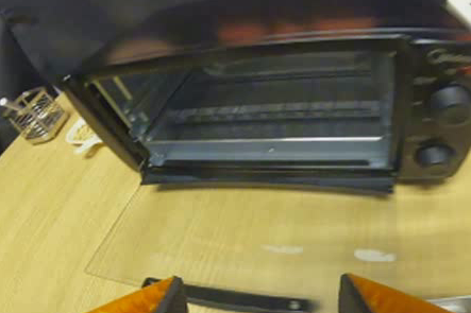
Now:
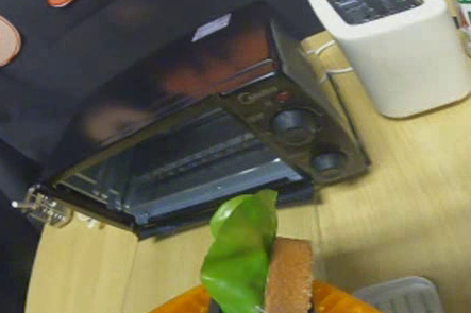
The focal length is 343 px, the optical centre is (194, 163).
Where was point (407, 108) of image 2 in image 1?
out of view
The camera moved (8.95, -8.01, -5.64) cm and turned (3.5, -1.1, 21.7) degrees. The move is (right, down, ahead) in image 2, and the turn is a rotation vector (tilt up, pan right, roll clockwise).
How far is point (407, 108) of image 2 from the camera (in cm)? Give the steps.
Match in image 1: out of view, so can't triangulate
Depth by eye ≈ 27.7 cm
